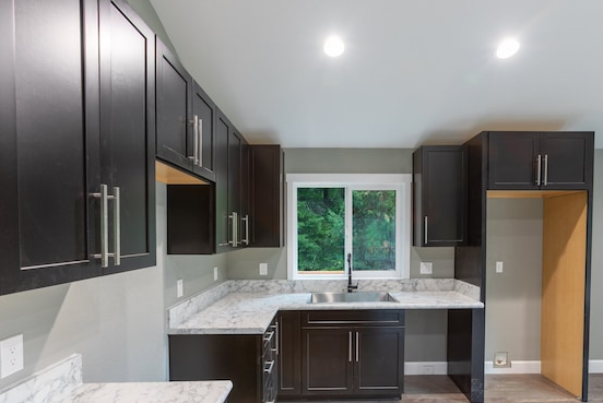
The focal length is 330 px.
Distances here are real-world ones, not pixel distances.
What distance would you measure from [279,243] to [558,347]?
2.88m

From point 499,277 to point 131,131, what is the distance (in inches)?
141

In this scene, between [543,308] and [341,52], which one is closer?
[341,52]

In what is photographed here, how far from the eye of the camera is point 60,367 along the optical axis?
1302mm

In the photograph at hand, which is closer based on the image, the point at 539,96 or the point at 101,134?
the point at 101,134

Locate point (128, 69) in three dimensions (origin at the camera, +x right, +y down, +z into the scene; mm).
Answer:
(-596, -456, 1163)

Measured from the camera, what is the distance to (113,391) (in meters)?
1.36

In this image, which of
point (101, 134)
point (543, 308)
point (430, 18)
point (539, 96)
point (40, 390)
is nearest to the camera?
point (101, 134)

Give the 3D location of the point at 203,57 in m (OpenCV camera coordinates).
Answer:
(-0.69, -1.03, 2.38)

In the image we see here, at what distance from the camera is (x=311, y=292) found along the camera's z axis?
3.43 m

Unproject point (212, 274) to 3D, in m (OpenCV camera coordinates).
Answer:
(-0.80, 0.67, 2.99)

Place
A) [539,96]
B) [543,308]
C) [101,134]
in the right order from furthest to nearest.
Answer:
[543,308] → [539,96] → [101,134]

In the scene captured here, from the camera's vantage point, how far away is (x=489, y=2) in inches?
77.7

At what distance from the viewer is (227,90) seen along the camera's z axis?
2.69 m

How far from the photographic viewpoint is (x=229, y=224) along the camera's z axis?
251 cm

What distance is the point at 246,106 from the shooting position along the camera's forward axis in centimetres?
287

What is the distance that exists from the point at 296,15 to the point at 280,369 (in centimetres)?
273

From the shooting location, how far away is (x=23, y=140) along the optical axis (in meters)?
0.77

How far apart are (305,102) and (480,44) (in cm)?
135

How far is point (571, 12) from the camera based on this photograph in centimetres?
203

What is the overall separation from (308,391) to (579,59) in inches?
133

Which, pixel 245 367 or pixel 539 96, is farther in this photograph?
pixel 539 96

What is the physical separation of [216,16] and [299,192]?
193 cm
